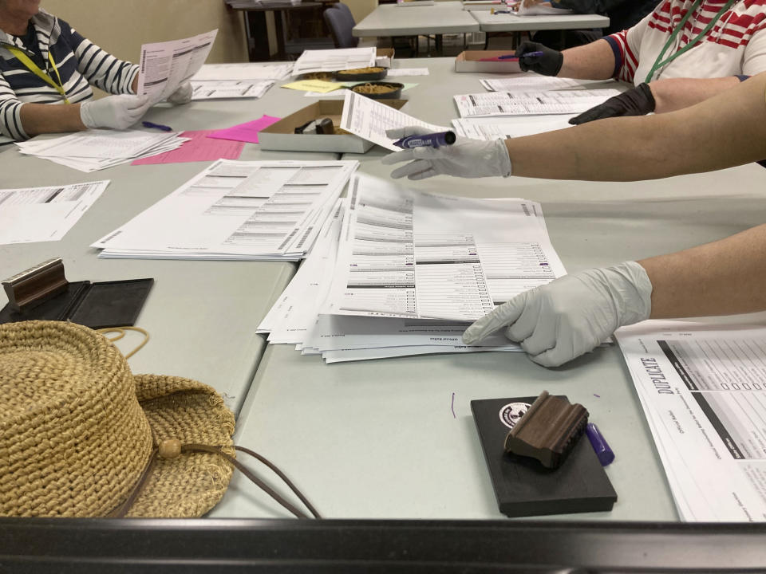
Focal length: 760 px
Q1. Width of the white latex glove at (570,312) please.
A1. 3.2 inches.

